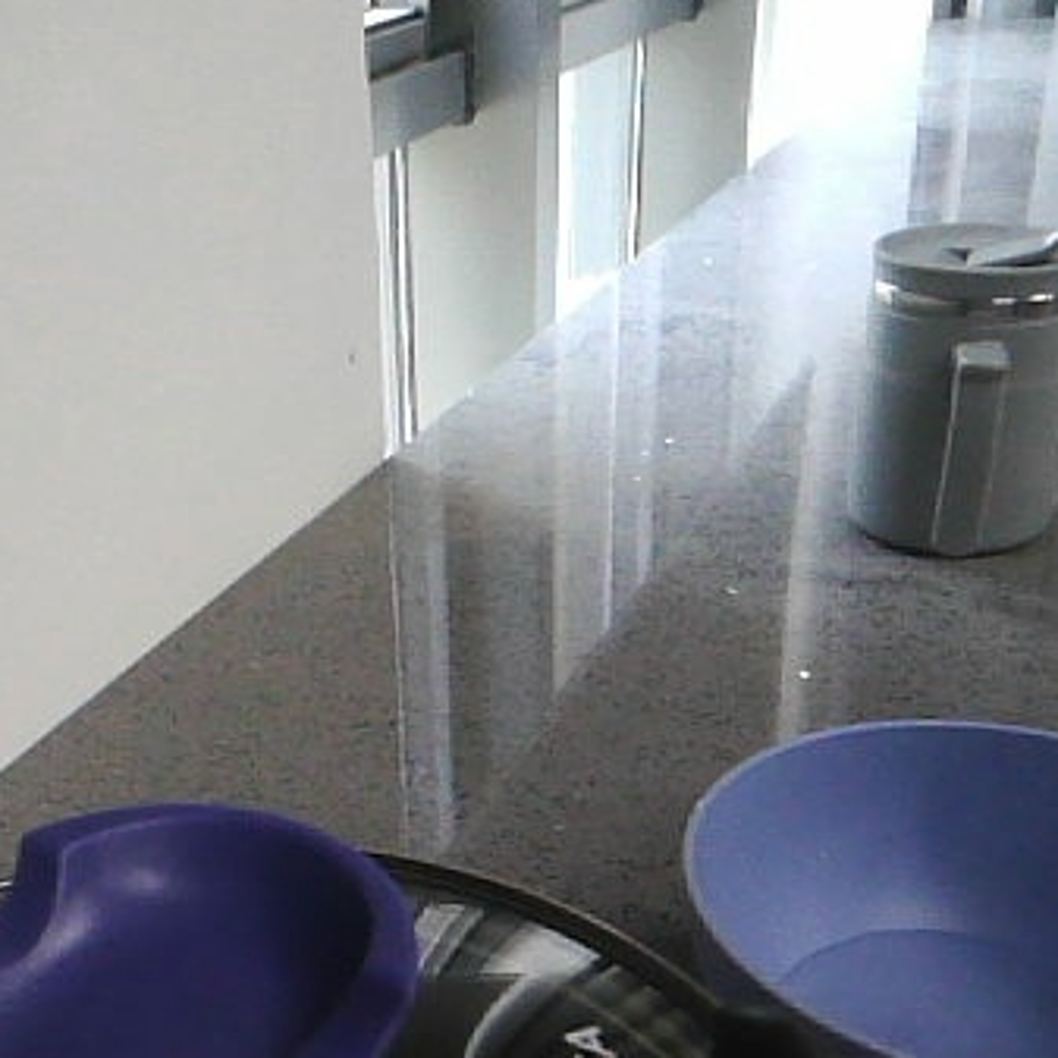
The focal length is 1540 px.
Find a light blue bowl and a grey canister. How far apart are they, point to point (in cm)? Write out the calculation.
Light blue bowl: pixel (1043, 933), depth ≈ 42.8 cm
Grey canister: pixel (974, 331), depth ≈ 62.0 cm
Gap across the image ≈ 21.6 cm
Depth gap = 62.0 - 42.8 = 19.2 cm
Straight-line distance = √(gap across the image² + depth gap²) = √(21.6² + 19.2²) = 28.9 cm
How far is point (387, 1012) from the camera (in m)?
0.162
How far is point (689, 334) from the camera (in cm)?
95.7
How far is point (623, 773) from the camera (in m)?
0.541
